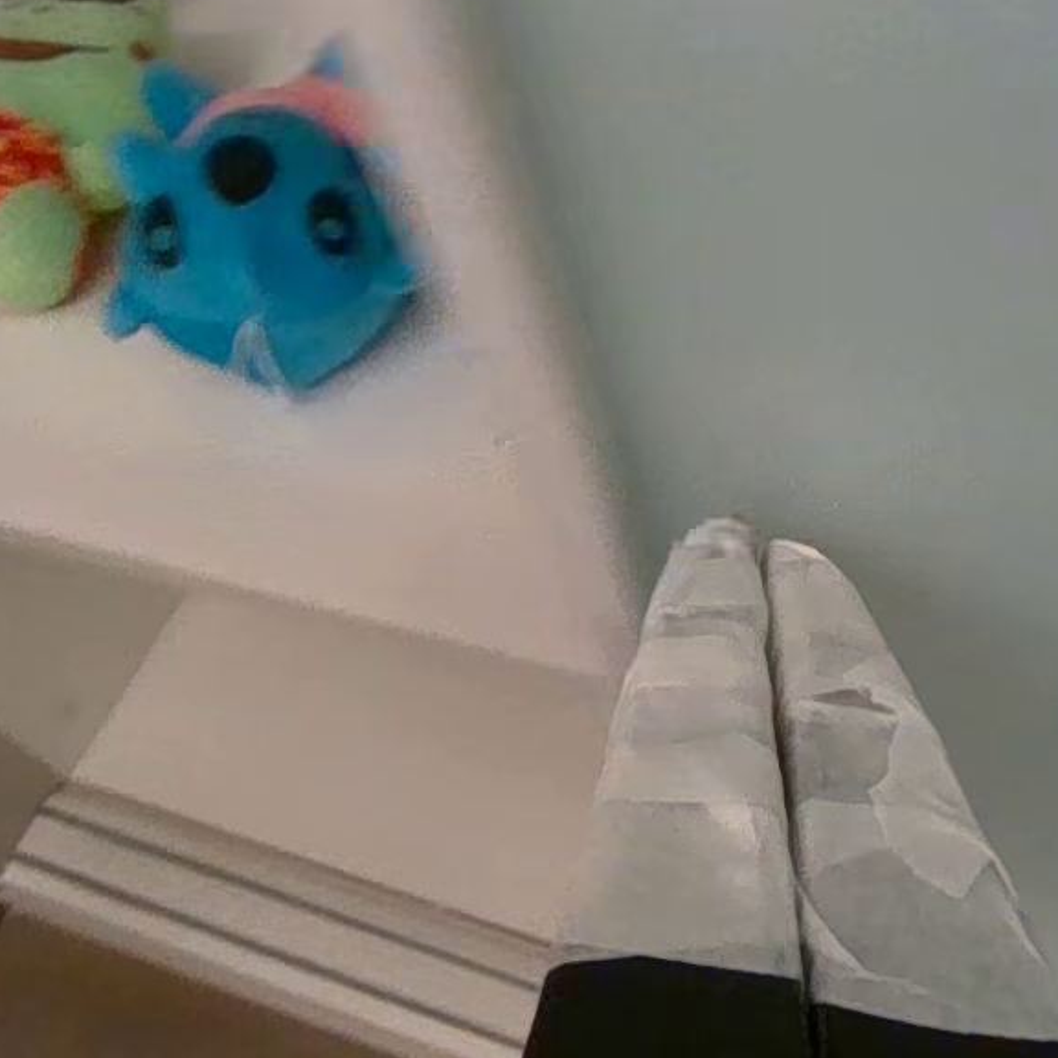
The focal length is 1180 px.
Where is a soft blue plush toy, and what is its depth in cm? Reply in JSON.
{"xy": [265, 267], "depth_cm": 47.0}
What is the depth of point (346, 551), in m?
0.48
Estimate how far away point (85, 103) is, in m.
0.57
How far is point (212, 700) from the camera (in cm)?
101.8
